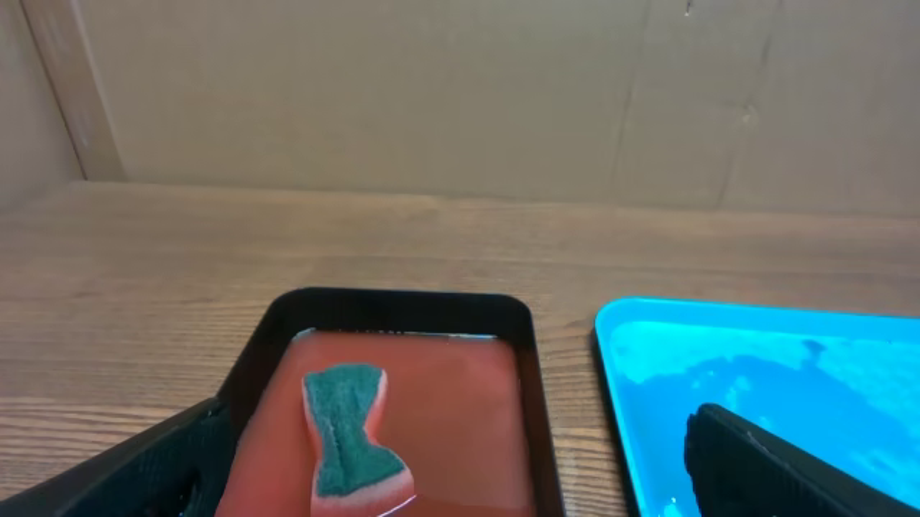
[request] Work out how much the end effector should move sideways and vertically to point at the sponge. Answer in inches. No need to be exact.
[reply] 2 inches to the left, then 5 inches down
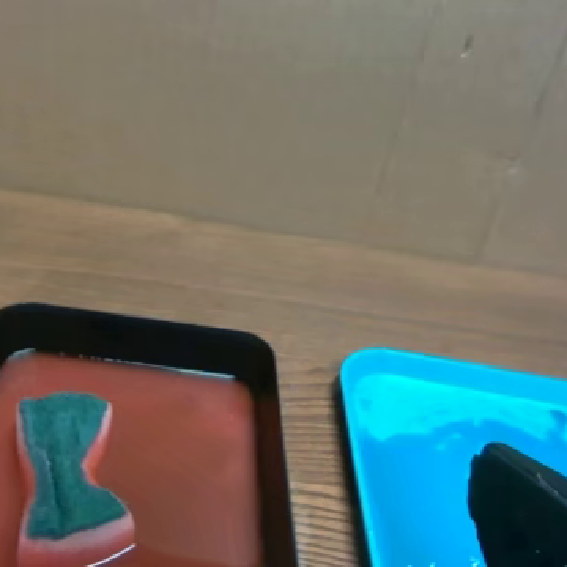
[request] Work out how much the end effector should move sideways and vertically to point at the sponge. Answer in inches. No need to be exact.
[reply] 3 inches to the left, then 5 inches down
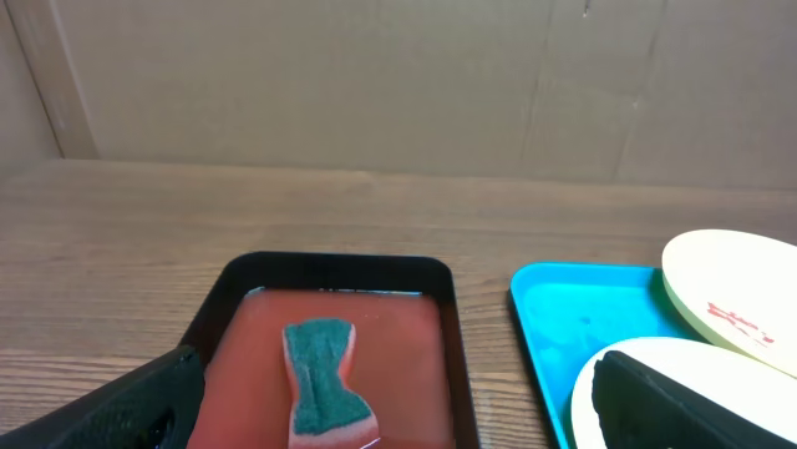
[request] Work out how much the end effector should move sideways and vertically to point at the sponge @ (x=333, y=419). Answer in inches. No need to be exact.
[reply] 1 inch to the left, then 5 inches down
